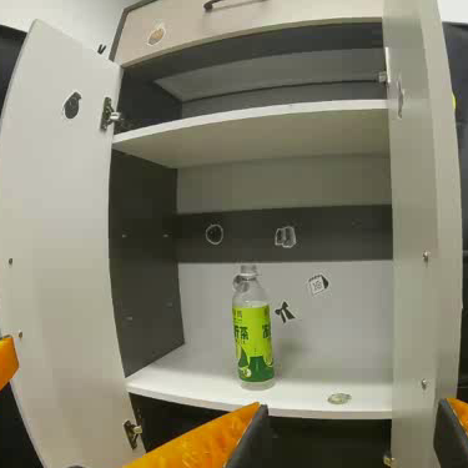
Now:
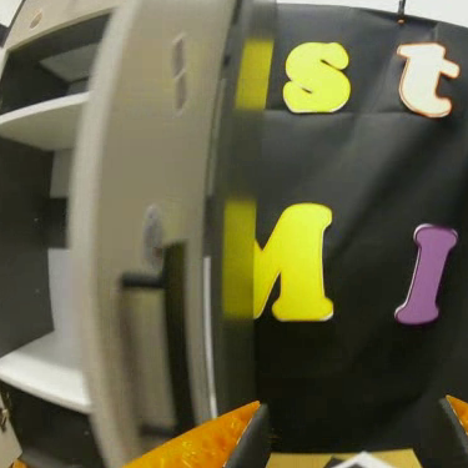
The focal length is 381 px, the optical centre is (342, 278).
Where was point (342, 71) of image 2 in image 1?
[447, 84]
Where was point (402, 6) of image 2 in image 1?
out of view
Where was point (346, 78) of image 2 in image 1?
[451, 90]
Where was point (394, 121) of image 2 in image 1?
out of view
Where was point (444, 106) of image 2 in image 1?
out of view
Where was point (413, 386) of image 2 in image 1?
out of view
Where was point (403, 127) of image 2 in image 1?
out of view
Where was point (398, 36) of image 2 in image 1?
out of view
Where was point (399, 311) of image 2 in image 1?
out of view
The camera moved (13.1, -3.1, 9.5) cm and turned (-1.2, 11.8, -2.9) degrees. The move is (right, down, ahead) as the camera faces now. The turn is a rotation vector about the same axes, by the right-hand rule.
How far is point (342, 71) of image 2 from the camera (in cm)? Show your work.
Same point in image 1: (447, 84)
Lens distortion: too large to triangulate
Depth by eye ≈ 87.3 cm
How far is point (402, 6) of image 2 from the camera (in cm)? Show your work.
Same point in image 1: out of view, so can't triangulate
Depth by eye ≈ 85.5 cm
